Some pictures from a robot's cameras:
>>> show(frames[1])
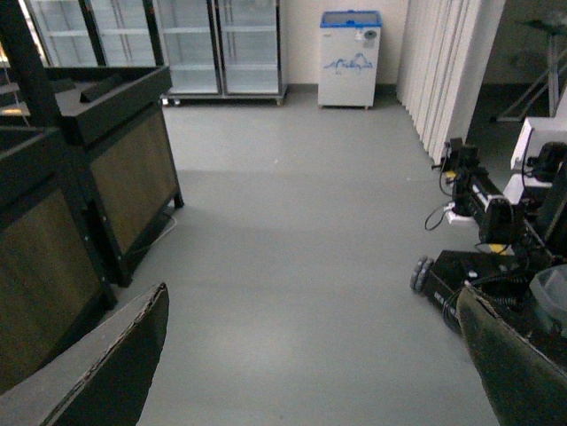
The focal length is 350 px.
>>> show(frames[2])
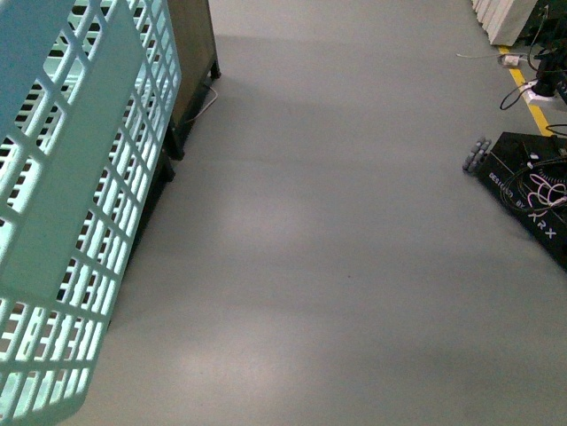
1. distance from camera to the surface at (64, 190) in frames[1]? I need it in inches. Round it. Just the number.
42
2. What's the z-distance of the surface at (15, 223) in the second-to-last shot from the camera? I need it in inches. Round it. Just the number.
36
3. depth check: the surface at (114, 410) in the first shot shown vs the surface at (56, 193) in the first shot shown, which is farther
surface at (56, 193) in the first shot shown
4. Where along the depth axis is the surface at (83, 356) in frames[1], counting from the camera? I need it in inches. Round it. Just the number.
3
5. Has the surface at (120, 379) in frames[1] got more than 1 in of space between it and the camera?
Yes
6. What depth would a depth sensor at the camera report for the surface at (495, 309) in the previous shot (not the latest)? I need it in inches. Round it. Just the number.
3
